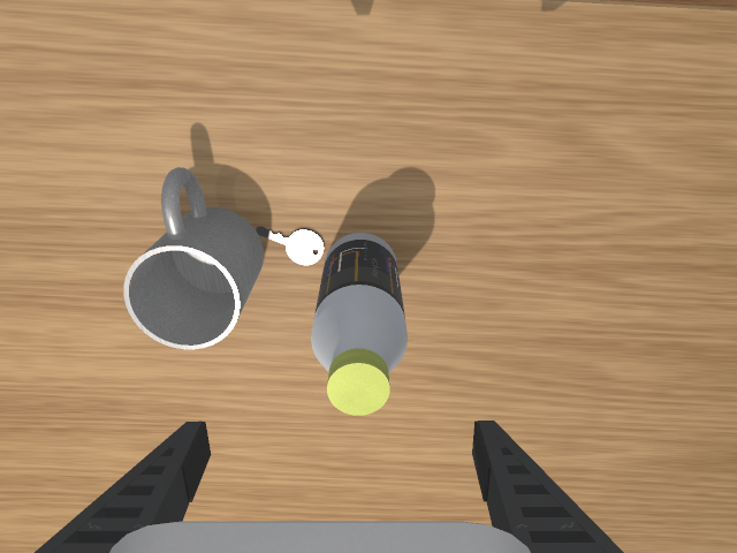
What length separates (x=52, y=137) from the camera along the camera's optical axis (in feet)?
1.161

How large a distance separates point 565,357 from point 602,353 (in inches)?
1.15

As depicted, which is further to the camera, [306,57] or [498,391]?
[498,391]

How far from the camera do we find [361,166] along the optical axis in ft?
1.190

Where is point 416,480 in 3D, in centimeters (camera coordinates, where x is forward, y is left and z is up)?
(47.5, -4.3, -18.4)

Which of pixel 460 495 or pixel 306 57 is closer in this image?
pixel 306 57

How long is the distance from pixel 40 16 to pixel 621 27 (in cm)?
36.0

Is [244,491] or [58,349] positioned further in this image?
[244,491]

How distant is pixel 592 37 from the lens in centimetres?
33.2

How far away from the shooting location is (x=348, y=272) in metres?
0.316

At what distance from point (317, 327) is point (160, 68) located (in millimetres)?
199

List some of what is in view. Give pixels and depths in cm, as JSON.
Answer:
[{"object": "bottle", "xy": [359, 323], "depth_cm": 27.1}, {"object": "key", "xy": [298, 244], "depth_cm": 38.2}, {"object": "mug", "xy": [187, 281], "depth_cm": 39.0}]

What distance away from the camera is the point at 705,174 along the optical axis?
14.43 inches

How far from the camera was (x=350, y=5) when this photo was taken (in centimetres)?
32.4

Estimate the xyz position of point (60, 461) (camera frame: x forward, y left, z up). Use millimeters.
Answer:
(464, 271, -162)

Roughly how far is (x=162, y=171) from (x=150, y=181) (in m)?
0.012

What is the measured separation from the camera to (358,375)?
0.248m

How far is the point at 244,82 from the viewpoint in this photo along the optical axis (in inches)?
13.42
